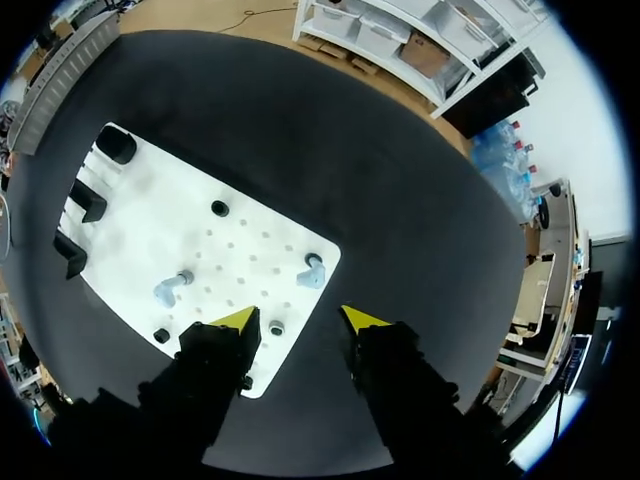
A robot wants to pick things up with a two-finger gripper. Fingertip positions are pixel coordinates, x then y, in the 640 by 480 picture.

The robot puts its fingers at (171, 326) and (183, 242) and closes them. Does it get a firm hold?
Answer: Yes

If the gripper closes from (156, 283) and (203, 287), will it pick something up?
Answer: Yes

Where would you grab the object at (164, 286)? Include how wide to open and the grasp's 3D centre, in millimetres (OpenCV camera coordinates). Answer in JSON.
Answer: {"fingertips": [[160, 274], [198, 297]], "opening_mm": 36, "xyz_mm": [-97, 39, 135]}

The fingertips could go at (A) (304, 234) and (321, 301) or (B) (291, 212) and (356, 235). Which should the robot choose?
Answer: A

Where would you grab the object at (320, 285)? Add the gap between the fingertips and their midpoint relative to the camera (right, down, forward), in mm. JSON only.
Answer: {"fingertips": [[292, 252], [327, 287]], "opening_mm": 37, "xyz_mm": [2, 27, 153]}

